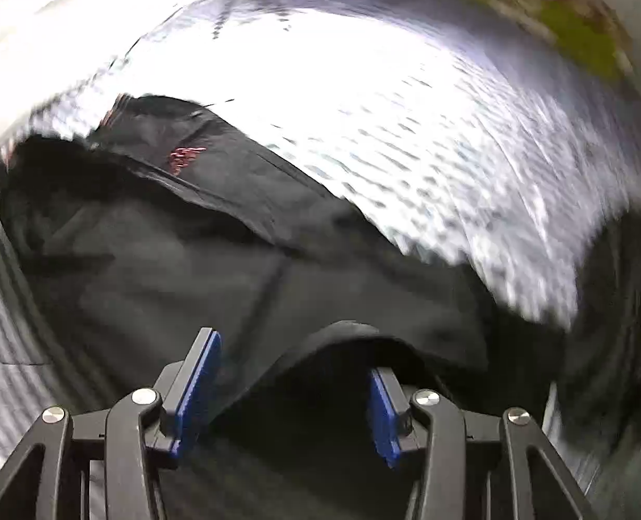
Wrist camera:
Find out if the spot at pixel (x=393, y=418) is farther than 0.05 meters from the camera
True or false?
True

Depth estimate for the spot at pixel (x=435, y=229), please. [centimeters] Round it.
28

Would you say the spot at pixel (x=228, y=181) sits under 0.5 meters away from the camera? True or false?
True

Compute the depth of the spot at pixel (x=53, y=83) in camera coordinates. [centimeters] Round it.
40

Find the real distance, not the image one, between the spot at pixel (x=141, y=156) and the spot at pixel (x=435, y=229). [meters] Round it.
0.31

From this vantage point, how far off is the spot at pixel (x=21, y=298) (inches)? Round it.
8

